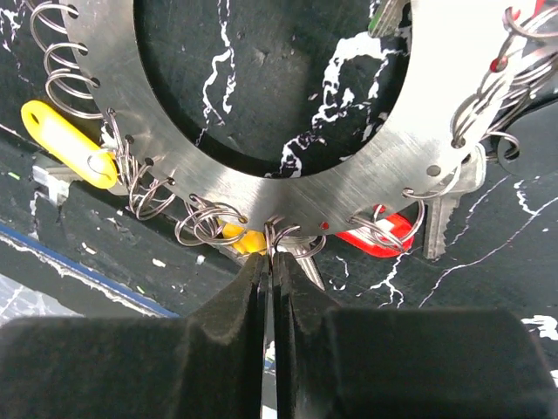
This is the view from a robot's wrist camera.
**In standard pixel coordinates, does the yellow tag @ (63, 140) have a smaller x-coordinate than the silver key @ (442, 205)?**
Yes

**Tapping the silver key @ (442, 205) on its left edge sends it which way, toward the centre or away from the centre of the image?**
Away from the centre

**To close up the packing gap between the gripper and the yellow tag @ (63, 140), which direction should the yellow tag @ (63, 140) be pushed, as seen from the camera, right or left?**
Right

